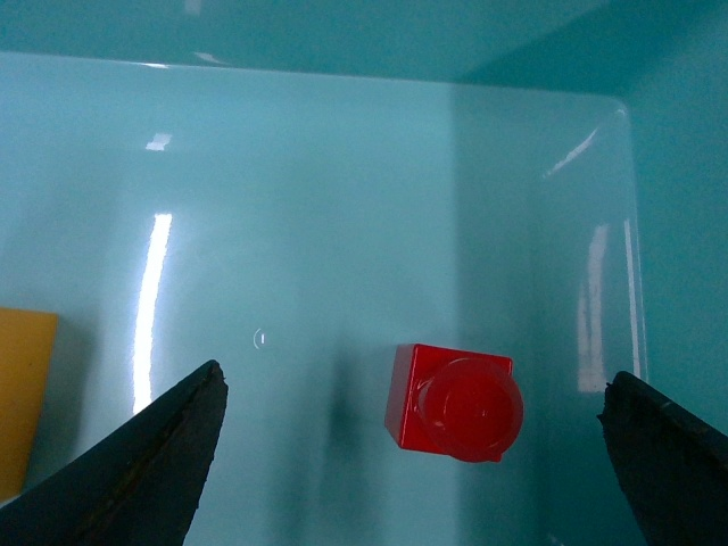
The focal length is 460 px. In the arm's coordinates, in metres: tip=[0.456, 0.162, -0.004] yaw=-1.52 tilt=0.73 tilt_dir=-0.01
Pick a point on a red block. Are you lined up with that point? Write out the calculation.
Red block: pixel (455, 402)
Where the gripper would land, going straight down: (392, 384)
Gap right in the picture ≈ 0.014 m
Gap up in the picture ≈ -0.004 m
Picture right, in the arm's axes = (cos(yaw), sin(yaw)) = (cos(-1.52), sin(-1.52)) = (0.051, -0.999)
Picture up, in the arm's axes = (-sin(yaw), cos(yaw)) = (0.999, 0.051)
Move = gap right × picture right + gap up × picture up = 0.014 × (0.051, -0.999) + (-0.004) × (0.999, 0.051) = (-0.003, -0.014) m
Target = tip + move = (0.456, 0.162) + (-0.003, -0.014) = (0.453, 0.148) m
Length of the move = √((-0.003)² + (-0.014)²) = 0.014 m
Lined up (within 0.02 m)? 0.014 < 0.02, so yes
